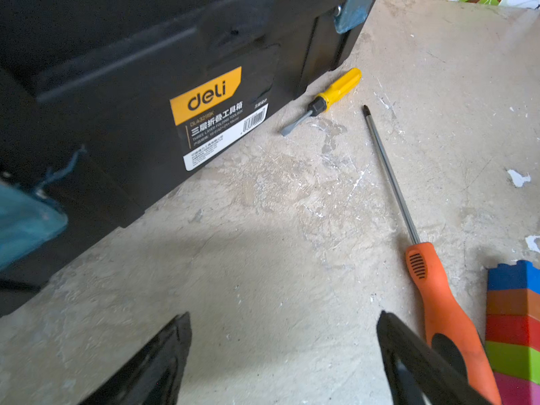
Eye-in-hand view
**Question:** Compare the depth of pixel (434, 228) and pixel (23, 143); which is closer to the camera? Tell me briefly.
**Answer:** Between pixel (434, 228) and pixel (23, 143), the one that comes first in depth is pixel (23, 143).

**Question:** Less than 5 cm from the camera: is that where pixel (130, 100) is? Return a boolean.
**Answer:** false

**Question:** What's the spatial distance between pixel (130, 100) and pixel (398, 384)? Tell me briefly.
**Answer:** The segment joining pixel (130, 100) and pixel (398, 384) has a length of 14.3 cm.

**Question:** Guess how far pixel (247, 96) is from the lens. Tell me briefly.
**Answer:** Pixel (247, 96) lies at roughly 16.6 cm from the camera.

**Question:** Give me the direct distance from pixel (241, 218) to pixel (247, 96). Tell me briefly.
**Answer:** Pixel (241, 218) and pixel (247, 96) are 8.7 cm apart.

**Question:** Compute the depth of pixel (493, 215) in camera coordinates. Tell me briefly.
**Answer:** Relative to the camera, pixel (493, 215) sits at a depth of 21.2 cm.

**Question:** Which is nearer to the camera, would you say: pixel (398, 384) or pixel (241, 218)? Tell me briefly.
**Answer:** Checking pixel (398, 384) against pixel (241, 218), the one with less depth is pixel (398, 384).

